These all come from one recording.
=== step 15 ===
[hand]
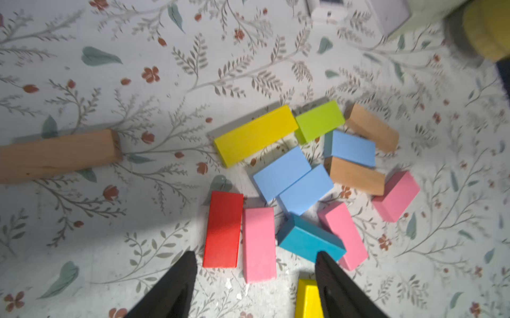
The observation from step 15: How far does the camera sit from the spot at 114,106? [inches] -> Around 6.5 inches.
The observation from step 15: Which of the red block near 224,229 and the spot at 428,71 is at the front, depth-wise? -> The red block near 224,229.
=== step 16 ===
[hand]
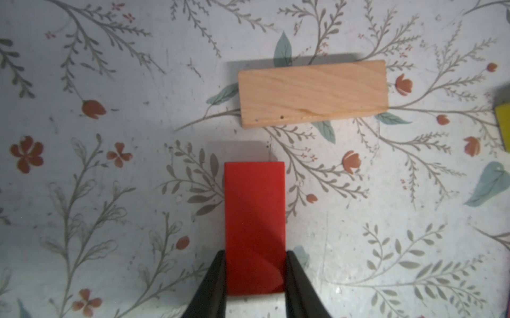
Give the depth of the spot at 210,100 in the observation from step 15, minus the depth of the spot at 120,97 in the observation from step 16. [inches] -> 3.7 inches.
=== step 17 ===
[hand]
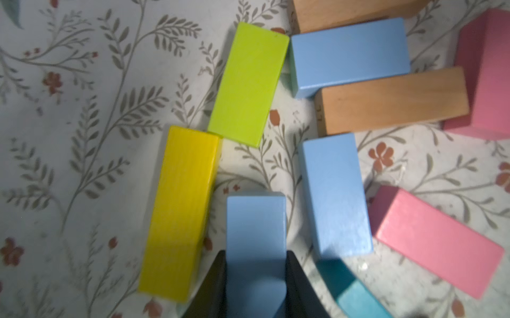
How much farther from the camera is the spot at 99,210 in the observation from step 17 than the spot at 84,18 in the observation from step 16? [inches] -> 0.8 inches.
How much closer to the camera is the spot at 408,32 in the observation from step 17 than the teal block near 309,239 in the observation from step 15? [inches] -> 2.2 inches.
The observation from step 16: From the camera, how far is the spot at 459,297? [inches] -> Around 4.3 inches.
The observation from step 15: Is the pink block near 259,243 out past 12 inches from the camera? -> No.
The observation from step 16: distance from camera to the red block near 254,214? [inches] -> Around 3.3 inches.
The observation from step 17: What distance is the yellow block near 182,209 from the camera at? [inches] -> Around 3.9 inches.
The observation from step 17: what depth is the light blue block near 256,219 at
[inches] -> Around 3.0 inches.
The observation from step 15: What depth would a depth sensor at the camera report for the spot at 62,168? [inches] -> Around 5.3 inches.
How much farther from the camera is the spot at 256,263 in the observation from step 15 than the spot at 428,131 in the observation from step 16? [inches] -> 2.2 inches.
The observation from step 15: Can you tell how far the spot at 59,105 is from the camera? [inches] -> Around 6.0 inches.
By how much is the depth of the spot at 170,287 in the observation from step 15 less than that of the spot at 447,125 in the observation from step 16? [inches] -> 1.5 inches.
